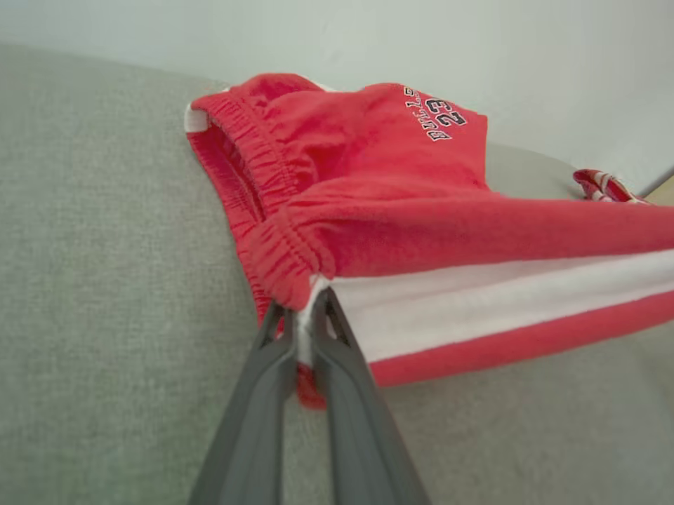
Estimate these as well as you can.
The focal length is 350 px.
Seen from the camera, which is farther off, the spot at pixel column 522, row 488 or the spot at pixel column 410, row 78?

The spot at pixel column 410, row 78

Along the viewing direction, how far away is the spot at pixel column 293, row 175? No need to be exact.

About 6 in

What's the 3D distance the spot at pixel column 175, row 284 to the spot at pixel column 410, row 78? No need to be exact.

About 21 in

